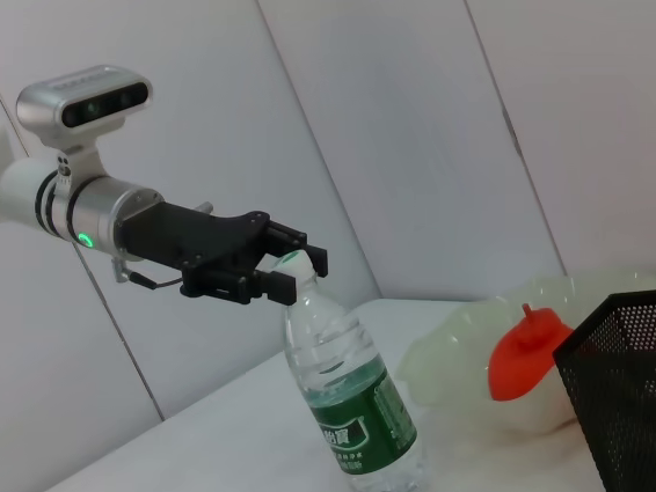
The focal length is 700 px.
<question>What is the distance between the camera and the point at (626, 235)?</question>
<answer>622mm</answer>
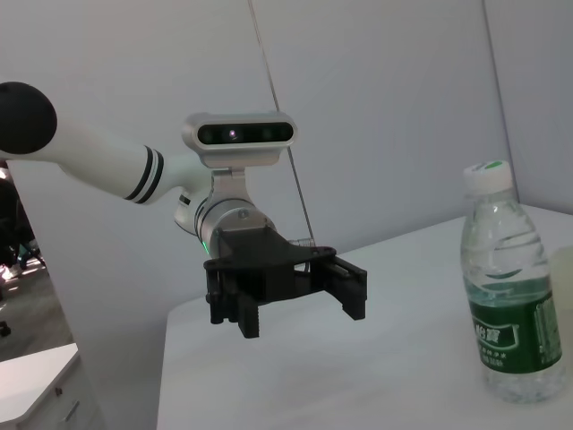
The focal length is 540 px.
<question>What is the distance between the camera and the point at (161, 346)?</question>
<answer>873mm</answer>
